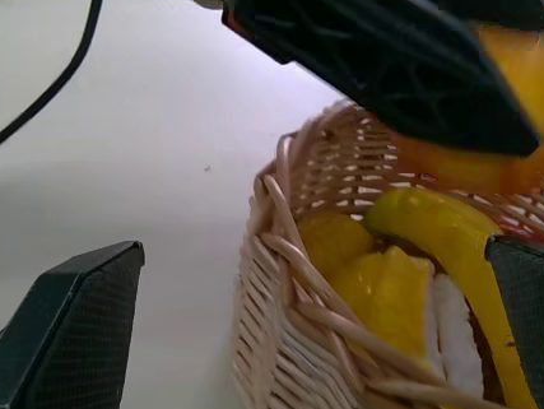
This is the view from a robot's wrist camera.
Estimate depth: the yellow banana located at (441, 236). 0.231 metres
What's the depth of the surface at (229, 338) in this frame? 0.239 metres
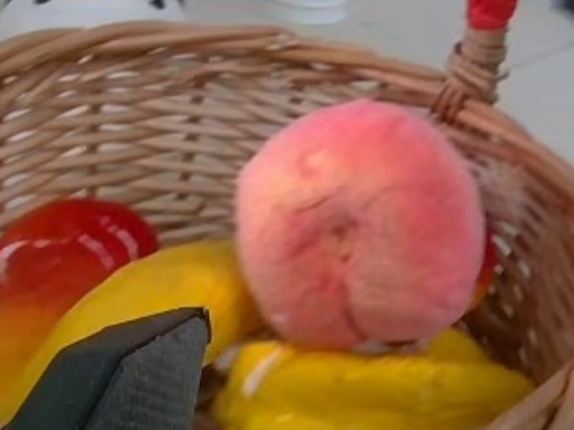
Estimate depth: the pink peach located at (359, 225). 0.181 metres
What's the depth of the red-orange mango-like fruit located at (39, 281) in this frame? 0.220 metres
